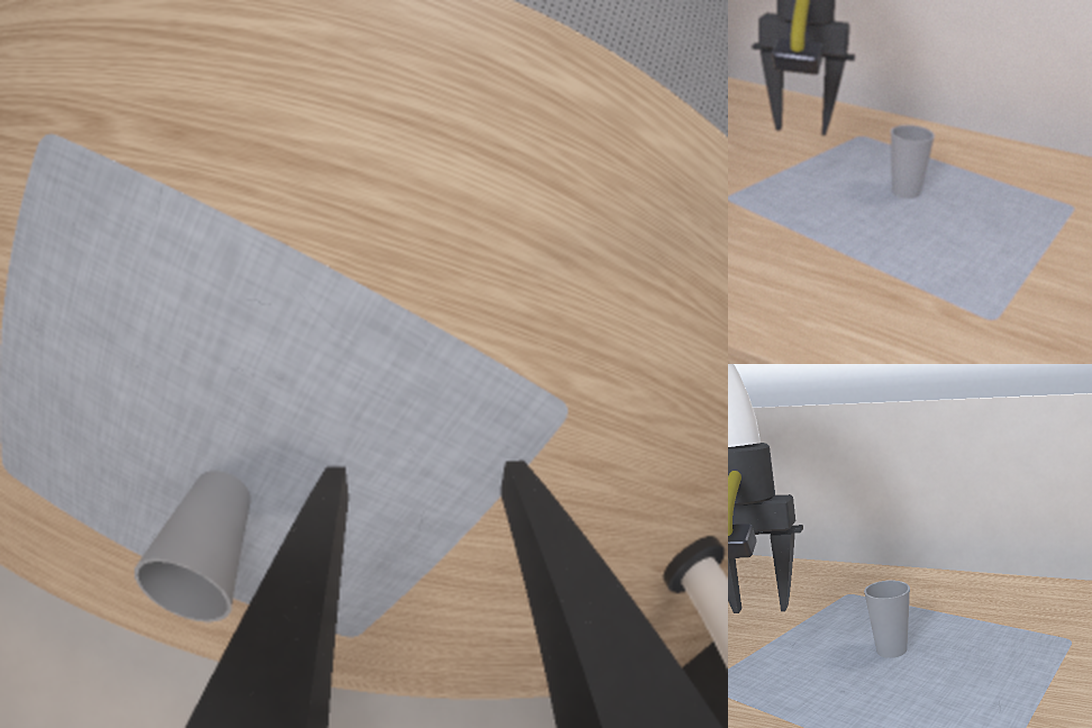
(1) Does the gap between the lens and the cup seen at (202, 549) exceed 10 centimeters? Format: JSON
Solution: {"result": true}
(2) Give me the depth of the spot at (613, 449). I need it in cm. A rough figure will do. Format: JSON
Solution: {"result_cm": 31}
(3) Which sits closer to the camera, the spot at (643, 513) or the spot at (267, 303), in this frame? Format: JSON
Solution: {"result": "spot at (267, 303)"}
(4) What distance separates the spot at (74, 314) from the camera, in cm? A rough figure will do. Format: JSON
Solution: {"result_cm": 28}
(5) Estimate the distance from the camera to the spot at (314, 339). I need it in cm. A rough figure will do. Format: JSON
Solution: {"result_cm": 28}
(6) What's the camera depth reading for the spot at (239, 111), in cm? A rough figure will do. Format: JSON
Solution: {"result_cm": 22}
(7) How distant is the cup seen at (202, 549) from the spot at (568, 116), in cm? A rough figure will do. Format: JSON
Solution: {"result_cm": 37}
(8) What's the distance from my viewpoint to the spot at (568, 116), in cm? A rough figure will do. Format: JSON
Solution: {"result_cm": 22}
